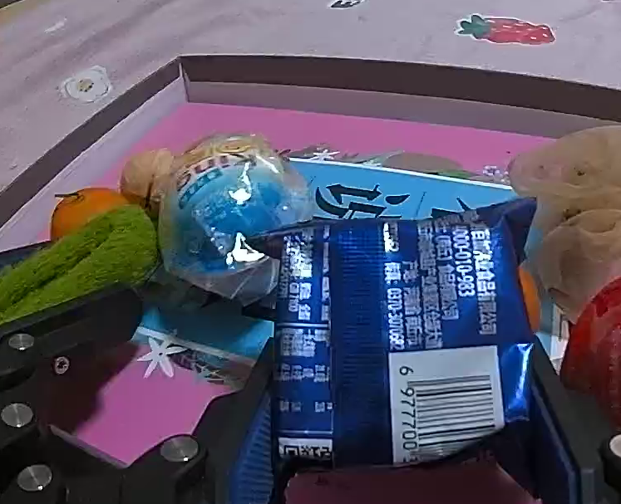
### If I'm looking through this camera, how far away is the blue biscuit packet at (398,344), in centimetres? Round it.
approx. 10 centimetres

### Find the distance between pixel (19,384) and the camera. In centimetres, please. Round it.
approx. 10 centimetres

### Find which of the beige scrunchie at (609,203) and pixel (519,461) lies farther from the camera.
the beige scrunchie at (609,203)

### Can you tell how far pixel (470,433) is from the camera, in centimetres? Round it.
approx. 9 centimetres

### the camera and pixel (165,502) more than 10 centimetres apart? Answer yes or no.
no

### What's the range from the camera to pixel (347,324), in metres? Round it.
approx. 0.10 metres

